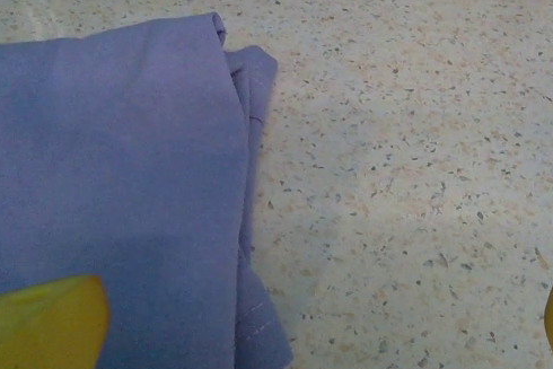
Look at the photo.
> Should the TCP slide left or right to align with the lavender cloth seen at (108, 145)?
left
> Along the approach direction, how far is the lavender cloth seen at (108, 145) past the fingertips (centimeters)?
9.1
